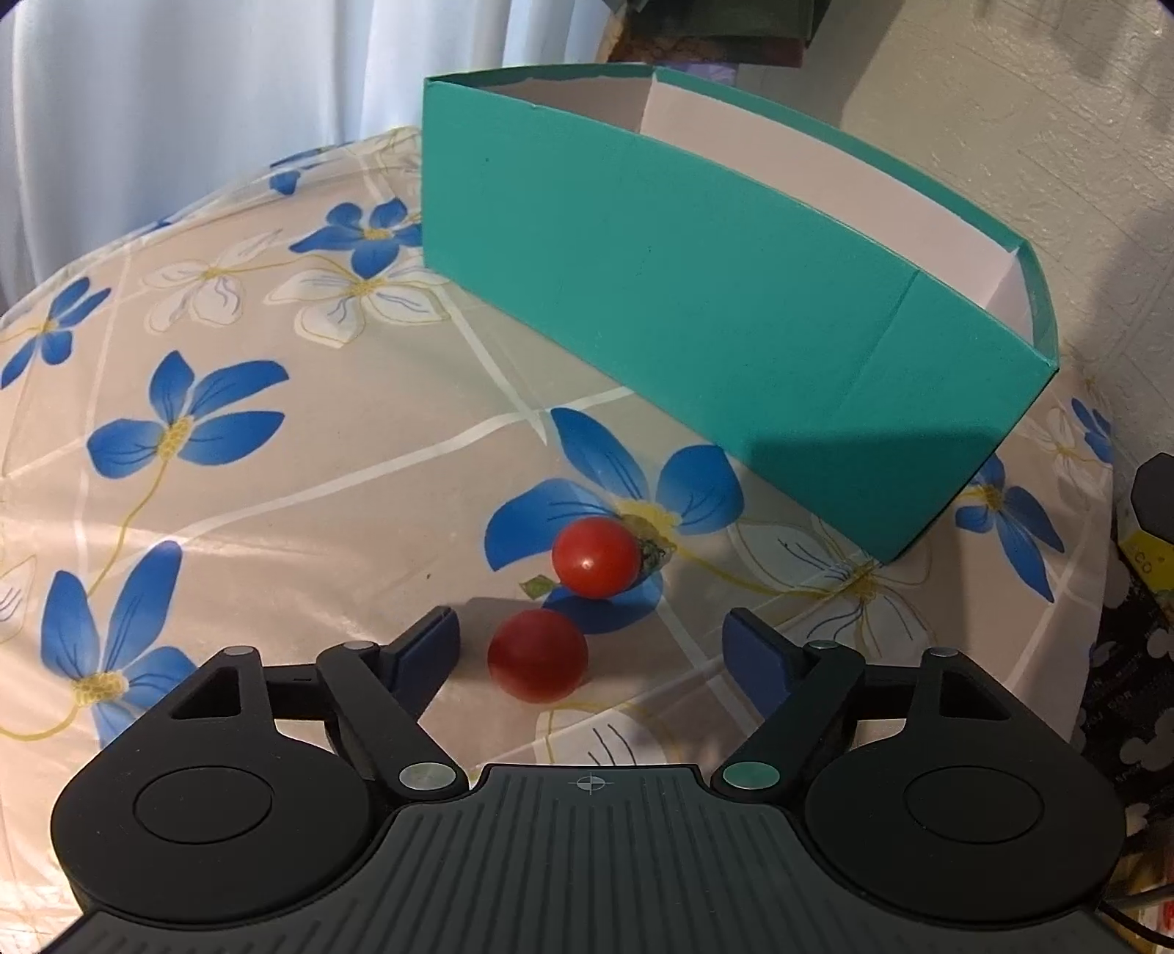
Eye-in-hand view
1. What would you say the width of the cherry tomato at pixel (536, 650) is? Roughly is fine.
28mm
2. Could you work out the distance between the teal box at pixel (821, 310) and the cherry tomato at pixel (536, 650)? Roughly is fine.
137mm
3. Which one is closer to the lens, the teal box or the flowered cloth, in this image?
the teal box
